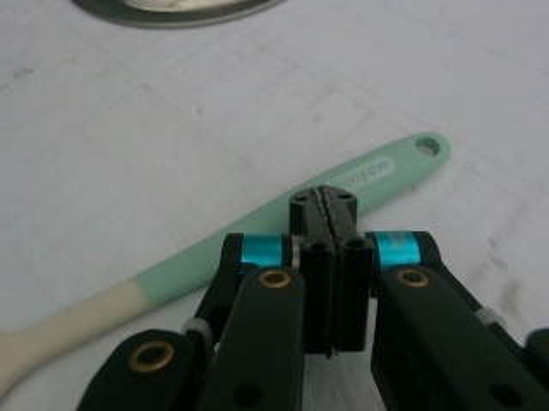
What is the distance between the camera and the surface at (295,271)? It's roughly 68 millimeters from the lens.
Estimate depth: the surface at (529,136). I'd estimate 124 millimeters.
How far does the camera sit from the surface at (64,291)? About 107 millimeters from the camera.
What's the difference between how far the surface at (333,31) is and how far the surface at (524,220) is from the camera? Approximately 52 millimeters.
How far into the scene is the surface at (72,377), counting from the camera? It's 95 millimeters away.
Depth reading at the surface at (24,382)? 96 millimeters, roughly.
